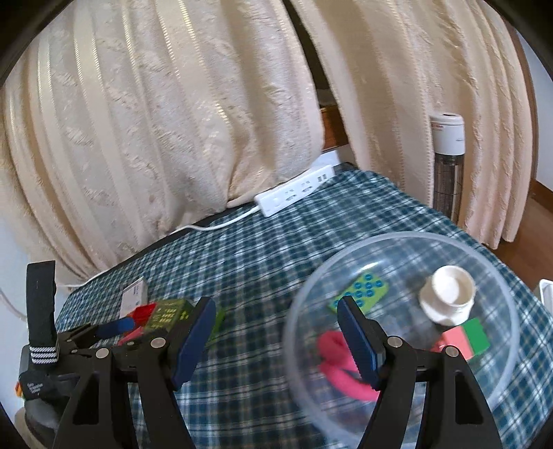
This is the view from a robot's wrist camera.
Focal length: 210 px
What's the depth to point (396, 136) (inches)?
The camera is 15.7 inches from point (396, 136).

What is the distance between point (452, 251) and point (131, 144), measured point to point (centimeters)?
Estimated: 63.8 centimeters.

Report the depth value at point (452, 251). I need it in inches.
It's 7.1 inches away.

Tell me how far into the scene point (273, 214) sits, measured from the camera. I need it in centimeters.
43.6 centimeters or so.

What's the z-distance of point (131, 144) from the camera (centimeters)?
I'd say 38.5 centimeters.

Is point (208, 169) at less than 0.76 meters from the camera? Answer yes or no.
Yes.

